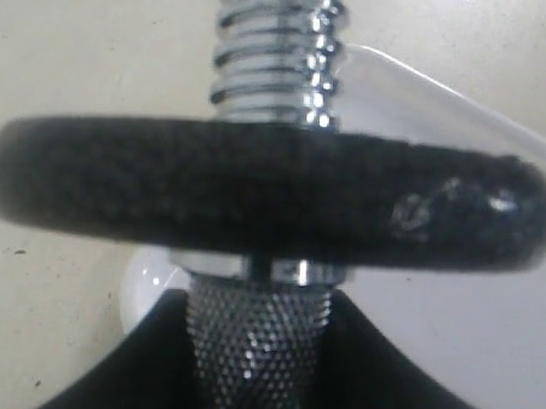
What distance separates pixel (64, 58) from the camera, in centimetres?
30.5 cm.
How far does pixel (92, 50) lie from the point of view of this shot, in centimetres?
31.0 cm.
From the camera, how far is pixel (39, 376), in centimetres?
22.1 cm.
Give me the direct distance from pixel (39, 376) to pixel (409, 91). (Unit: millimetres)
225 mm.
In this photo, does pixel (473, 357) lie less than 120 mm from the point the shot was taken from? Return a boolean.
False
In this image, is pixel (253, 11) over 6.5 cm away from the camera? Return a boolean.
True
